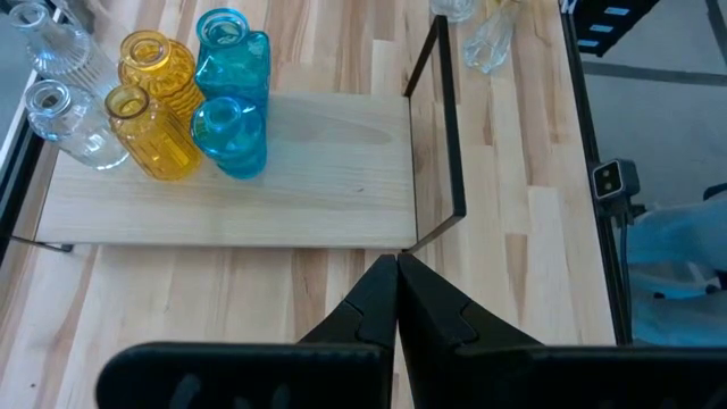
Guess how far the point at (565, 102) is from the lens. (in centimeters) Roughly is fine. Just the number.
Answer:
56
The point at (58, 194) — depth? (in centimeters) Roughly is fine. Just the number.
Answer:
39
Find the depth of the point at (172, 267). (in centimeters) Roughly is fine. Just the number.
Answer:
42
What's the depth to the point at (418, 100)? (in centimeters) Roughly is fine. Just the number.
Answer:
52
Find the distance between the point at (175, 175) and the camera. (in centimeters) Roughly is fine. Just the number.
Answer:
40
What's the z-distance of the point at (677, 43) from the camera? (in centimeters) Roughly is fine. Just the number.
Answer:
189
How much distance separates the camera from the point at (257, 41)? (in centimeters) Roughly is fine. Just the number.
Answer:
36
